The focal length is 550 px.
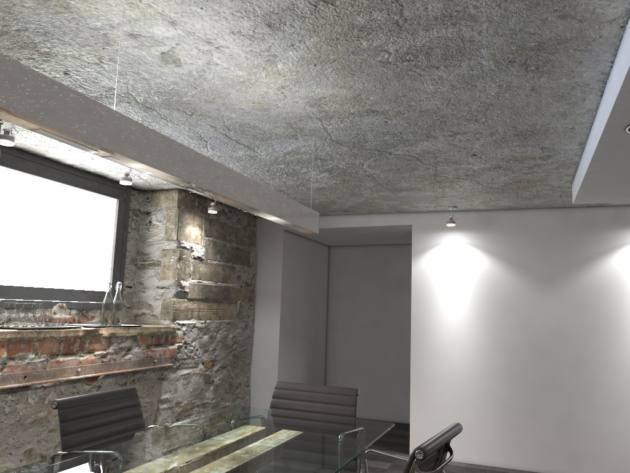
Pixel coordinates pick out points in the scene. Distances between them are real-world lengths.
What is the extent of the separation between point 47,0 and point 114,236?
266 cm

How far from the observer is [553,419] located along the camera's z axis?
4388 millimetres

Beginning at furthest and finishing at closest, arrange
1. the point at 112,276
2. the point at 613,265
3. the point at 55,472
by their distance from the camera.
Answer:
the point at 613,265
the point at 112,276
the point at 55,472

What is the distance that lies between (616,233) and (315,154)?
273 cm

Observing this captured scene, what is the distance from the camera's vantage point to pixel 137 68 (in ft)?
7.07

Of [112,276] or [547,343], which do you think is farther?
[547,343]

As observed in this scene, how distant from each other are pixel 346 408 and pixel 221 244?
248 cm

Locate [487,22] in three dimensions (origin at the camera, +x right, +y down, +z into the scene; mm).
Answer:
(546, -676, 1725)

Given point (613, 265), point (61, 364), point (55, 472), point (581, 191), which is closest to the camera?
point (55, 472)

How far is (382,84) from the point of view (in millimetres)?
2221

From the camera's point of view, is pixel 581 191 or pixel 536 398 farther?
pixel 536 398

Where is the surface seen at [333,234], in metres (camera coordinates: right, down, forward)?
(0.20, -0.02, 5.73)

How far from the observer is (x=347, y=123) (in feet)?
8.87

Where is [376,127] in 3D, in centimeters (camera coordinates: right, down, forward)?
(31, -55, 275)

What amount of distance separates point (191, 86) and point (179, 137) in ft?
2.43

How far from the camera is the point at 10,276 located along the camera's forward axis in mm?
3331

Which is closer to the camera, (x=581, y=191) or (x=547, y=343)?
(x=581, y=191)

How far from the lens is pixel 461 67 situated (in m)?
2.05

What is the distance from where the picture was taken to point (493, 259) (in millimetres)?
4720

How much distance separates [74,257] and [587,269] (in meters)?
3.96

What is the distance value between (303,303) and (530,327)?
7.77 ft

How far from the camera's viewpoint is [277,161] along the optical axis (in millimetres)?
3458

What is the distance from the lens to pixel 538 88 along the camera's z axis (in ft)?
7.26
